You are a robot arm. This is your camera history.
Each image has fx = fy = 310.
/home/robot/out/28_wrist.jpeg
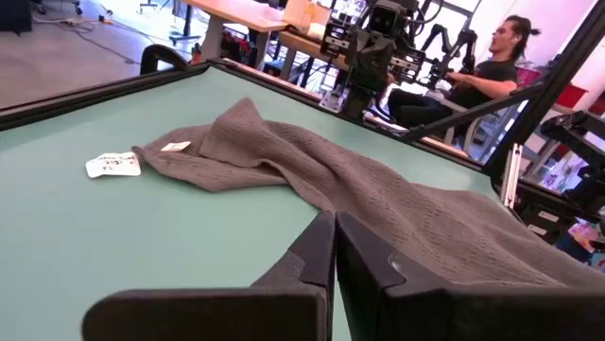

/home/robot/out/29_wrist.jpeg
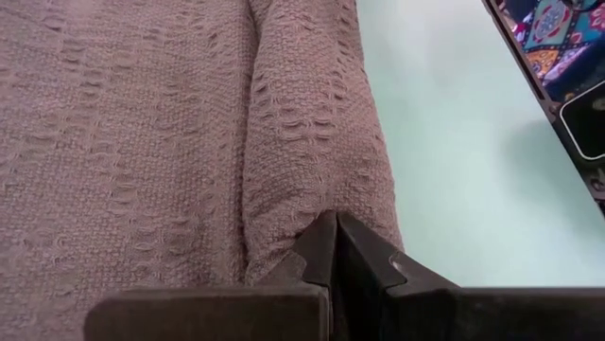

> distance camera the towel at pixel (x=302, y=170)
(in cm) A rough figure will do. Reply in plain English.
The depth is 11 centimeters.
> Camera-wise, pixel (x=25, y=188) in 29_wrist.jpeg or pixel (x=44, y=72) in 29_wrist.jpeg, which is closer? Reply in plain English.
Pixel (x=25, y=188) in 29_wrist.jpeg is closest.
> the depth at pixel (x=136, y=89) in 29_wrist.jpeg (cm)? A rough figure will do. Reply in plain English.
Close to 14 centimeters.
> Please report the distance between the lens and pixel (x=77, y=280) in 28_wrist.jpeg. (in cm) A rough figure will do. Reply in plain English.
The depth is 23 centimeters.
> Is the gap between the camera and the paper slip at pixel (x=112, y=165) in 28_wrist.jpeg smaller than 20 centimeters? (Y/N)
N.
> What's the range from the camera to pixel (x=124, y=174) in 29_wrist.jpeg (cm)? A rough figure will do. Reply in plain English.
The depth is 12 centimeters.
